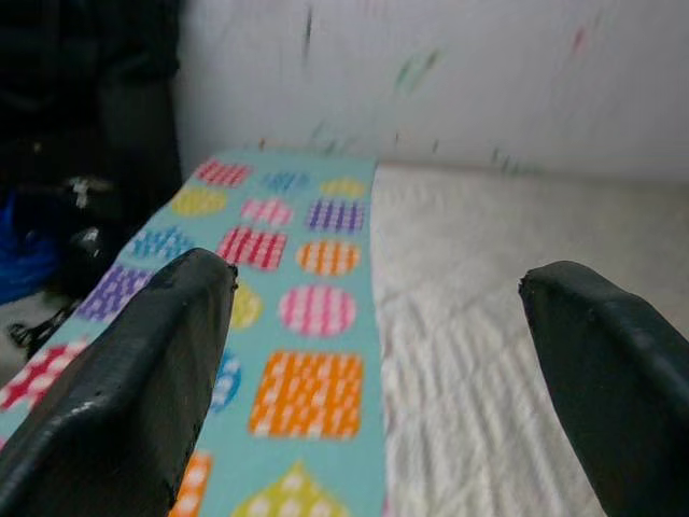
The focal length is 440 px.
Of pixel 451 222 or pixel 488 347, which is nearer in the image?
pixel 488 347

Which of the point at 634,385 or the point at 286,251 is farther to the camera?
the point at 286,251

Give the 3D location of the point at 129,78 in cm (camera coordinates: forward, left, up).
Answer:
(97.3, 47.5, 39.0)

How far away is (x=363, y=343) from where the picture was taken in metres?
0.682

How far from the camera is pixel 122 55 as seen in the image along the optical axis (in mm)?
938

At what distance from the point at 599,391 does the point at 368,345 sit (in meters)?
0.615

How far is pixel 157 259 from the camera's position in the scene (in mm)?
835

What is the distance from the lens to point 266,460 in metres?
0.503

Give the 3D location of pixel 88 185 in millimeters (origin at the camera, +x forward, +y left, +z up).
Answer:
(1102, 641, 171)

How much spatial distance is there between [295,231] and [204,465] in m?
0.555

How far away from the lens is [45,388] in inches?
22.38

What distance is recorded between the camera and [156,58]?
3.326 ft

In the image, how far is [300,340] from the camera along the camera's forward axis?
2.216 feet

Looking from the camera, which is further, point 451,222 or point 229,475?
point 451,222

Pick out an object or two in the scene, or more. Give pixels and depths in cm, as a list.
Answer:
- blanket (313, 313): 73.3 cm

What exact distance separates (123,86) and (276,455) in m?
0.878

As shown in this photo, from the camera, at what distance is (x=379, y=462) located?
508mm

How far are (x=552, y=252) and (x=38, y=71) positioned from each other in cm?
117.1
